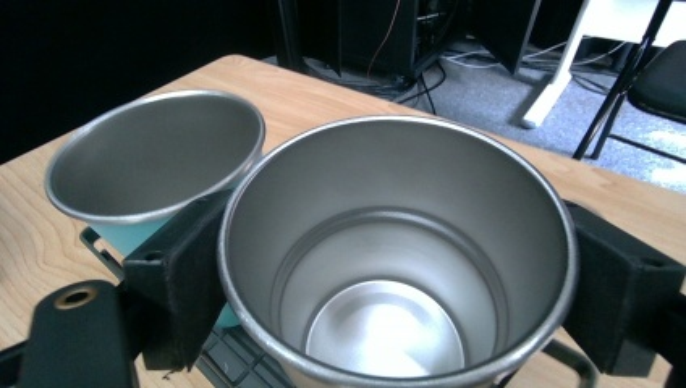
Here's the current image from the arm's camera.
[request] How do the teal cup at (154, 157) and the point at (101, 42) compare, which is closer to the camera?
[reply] teal cup at (154, 157)
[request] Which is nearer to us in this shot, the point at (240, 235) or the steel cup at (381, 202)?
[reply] point at (240, 235)
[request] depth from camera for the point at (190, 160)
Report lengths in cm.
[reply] 19.1
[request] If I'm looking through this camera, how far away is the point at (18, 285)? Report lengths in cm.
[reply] 29.6
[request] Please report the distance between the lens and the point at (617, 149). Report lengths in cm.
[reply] 127.8
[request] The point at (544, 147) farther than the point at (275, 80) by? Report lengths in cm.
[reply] 80.2
